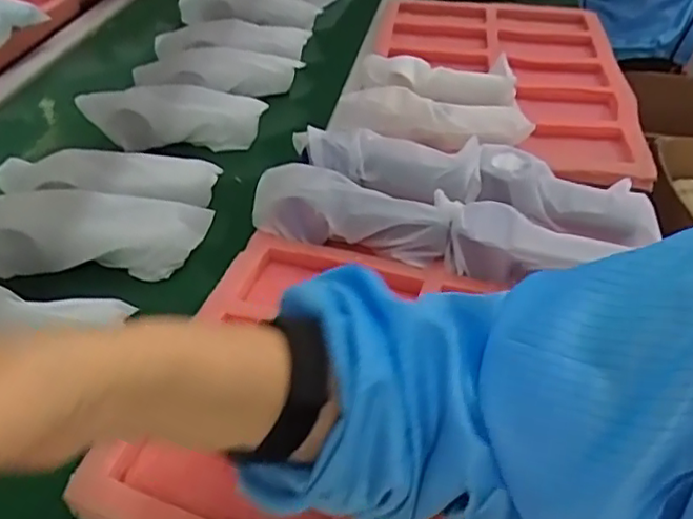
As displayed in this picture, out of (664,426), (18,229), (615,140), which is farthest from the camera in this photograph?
(615,140)

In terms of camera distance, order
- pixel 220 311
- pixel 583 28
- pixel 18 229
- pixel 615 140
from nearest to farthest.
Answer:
pixel 220 311 < pixel 18 229 < pixel 615 140 < pixel 583 28

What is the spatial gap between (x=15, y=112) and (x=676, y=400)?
0.970 metres

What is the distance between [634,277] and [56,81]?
0.943 m

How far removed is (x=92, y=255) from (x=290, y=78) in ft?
1.190

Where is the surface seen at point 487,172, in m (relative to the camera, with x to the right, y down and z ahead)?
(0.127, -0.078, 0.578)

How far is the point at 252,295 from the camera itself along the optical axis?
52.9 cm

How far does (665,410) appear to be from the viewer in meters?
0.232

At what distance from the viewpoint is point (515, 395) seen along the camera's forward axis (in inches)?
11.56

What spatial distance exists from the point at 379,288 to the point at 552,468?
0.138 meters

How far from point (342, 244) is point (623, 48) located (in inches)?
43.35

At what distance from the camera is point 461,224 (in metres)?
0.511

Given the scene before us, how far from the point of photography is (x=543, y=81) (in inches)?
32.83

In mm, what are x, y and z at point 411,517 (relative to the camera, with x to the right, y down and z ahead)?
(35, 138, 348)

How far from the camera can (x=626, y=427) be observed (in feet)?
0.812

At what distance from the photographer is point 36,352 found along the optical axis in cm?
24.6

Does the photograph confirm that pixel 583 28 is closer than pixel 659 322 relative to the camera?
No

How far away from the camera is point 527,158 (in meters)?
0.591

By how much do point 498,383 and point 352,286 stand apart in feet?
0.336

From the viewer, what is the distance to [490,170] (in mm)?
579

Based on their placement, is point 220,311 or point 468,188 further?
point 468,188

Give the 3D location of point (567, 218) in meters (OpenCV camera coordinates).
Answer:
(0.196, -0.037, 0.565)

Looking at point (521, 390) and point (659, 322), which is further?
point (521, 390)
